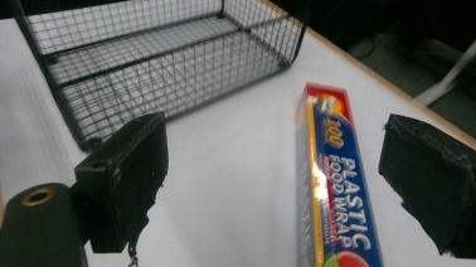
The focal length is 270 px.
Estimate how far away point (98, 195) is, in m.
0.06
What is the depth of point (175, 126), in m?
0.34
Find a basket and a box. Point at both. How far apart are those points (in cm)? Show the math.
Basket: at (153, 37), depth ≈ 45.8 cm
Box: at (338, 242), depth ≈ 21.5 cm
Gap in the image plane ≈ 32.6 cm
Depth gap = 45.8 - 21.5 = 24.3 cm
Distance = √(gap in the image plane² + depth gap²) = √(32.6² + 24.3²) = 40.7 cm
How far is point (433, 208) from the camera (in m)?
0.07
